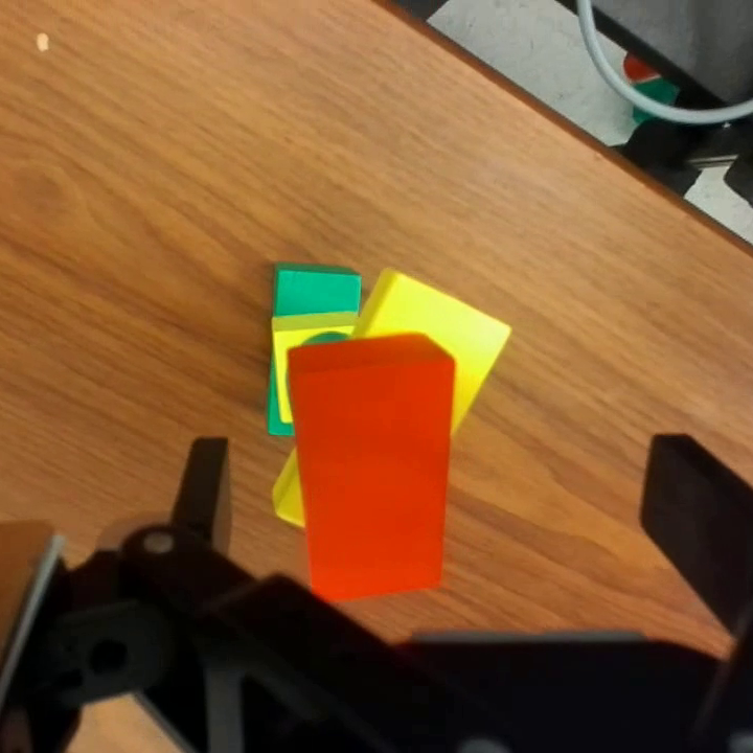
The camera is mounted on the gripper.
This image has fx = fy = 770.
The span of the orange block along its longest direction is 52 millimetres.
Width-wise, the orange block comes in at 28 millimetres.
